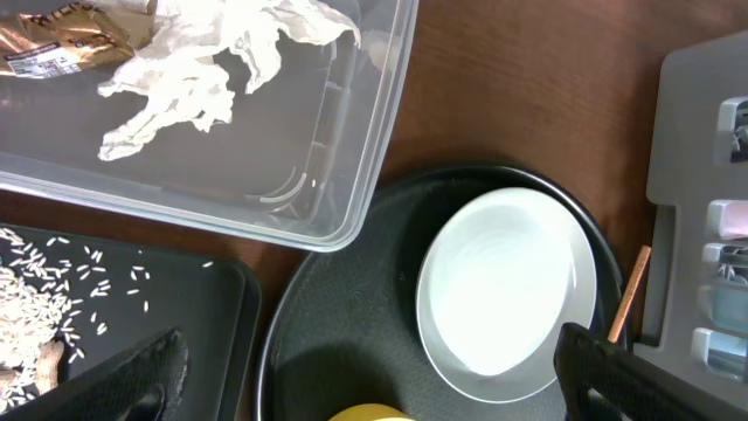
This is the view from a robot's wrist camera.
Q1. How far must I push the gripper forward so the fingertips line up with the paper at (170, 74)?
A1. around 16.9 cm

Q2. Which vertical adjustment, up or down in the camera picture, aims the jaws straight at the paper at (170, 74)?
A2. up

Q3. How far does the paper at (170, 74) sit to either side of the jaws?
A3. left 12.3 cm

